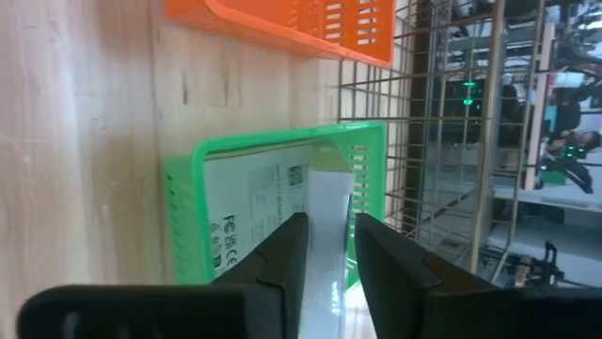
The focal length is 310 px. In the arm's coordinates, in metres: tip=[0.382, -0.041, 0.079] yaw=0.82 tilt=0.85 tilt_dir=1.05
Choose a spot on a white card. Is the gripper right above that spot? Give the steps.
White card: at (324, 226)
Going straight down, the gripper lands at: (211, 188)
Error right in the image ≈ -0.008 m (measured in the arm's xy plane; from this camera angle, the point appears right of the landing spot)
Error up in the image ≈ 0.002 m
Image right, in the arm's axes = (cos(yaw), sin(yaw)) = (cos(0.82), sin(0.82)) = (0.682, 0.731)
Image up, in the arm's axes = (-sin(yaw), cos(yaw)) = (-0.731, 0.682)
Move = error right * image right + error up * image up = -0.008 * (0.682, 0.731) + 0.002 * (-0.731, 0.682) = (-0.007, -0.004) m
Goal = tip + move = (0.382, -0.041) + (-0.007, -0.004) = (0.375, -0.045) m
Distance to move = sqrt((-0.007)^2 + (-0.004)^2) = 0.008 m
Lined up (within 0.02 m)? 0.008 < 0.02, so yes
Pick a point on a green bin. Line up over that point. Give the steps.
Green bin: at (183, 221)
Going straight down, the gripper lands at: (211, 188)
Error right in the image ≈ -0.022 m
Error up in the image ≈ -0.009 m
Image right, in the arm's axes = (cos(yaw), sin(yaw)) = (cos(0.82), sin(0.82)) = (0.682, 0.731)
Image up, in the arm's axes = (-sin(yaw), cos(yaw)) = (-0.731, 0.682)
Move = error right * image right + error up * image up = -0.022 * (0.682, 0.731) + (-0.009) * (-0.731, 0.682) = (-0.008, -0.022) m
Goal = tip + move = (0.382, -0.041) + (-0.008, -0.022) = (0.374, -0.063) m
Distance to move = sqrt((-0.008)^2 + (-0.022)^2) = 0.023 m
Lined up to begin with (within 0.02 m)? 0.023 >= 0.02, so no
